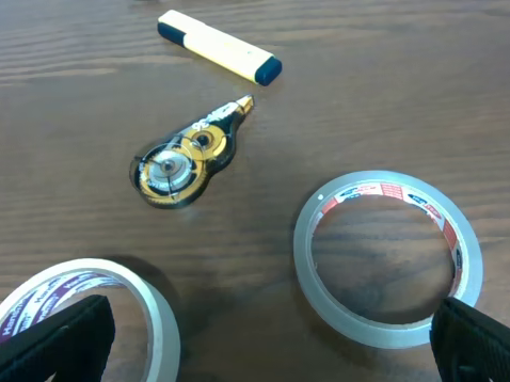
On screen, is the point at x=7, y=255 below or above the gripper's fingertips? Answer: Above
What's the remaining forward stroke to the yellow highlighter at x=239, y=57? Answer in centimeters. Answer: 20.5
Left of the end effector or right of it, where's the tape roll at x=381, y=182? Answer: right
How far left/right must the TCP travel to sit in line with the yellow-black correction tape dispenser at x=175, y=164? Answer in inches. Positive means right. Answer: -2.3
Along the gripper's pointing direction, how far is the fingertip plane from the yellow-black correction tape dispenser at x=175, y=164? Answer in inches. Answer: 5.1
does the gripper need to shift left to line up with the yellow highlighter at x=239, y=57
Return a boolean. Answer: True
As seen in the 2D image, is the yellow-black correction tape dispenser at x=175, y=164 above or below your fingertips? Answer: Above
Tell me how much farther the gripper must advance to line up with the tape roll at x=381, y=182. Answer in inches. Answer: 4.4
